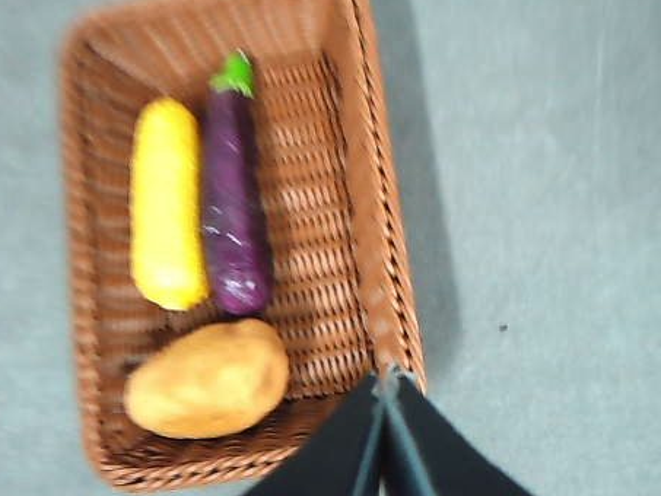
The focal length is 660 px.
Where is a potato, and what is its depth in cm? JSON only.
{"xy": [207, 380], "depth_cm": 34.2}
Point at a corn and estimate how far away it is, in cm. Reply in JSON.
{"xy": [165, 222], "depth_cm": 37.9}
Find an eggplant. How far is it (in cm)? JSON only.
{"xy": [232, 204], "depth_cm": 37.7}
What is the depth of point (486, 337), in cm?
40.4
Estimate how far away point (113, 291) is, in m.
0.38
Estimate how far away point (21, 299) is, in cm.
43.9
